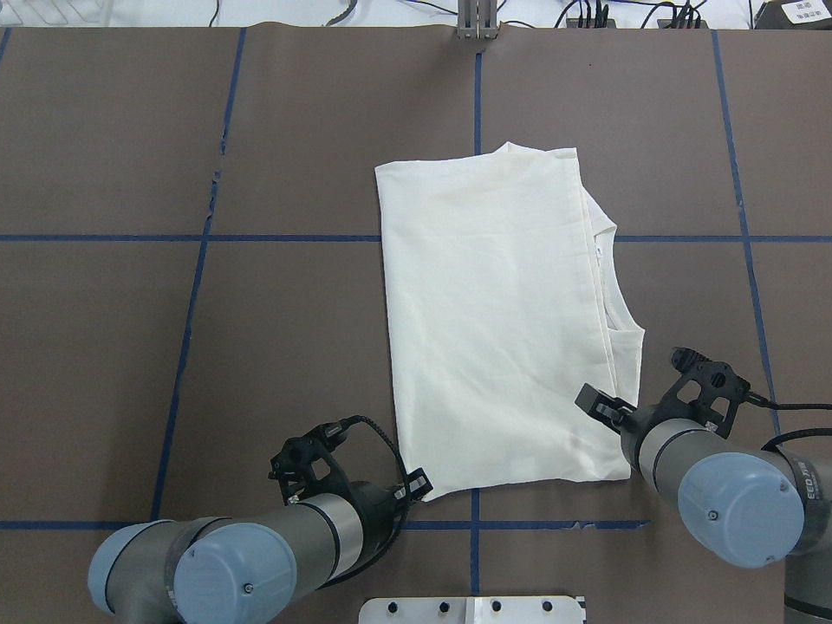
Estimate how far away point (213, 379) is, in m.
0.821
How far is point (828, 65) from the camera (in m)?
1.024
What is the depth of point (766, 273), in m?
0.886
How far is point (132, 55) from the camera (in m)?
1.021
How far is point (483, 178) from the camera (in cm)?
91.0
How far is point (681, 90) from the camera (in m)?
0.998
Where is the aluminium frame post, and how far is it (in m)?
(477, 19), 0.991 m
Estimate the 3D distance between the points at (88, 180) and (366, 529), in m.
0.738
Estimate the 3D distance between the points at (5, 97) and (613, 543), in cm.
115.3
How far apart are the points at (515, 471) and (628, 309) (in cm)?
27.8
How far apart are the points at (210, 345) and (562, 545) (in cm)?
53.9
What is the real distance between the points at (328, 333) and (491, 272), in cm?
24.5
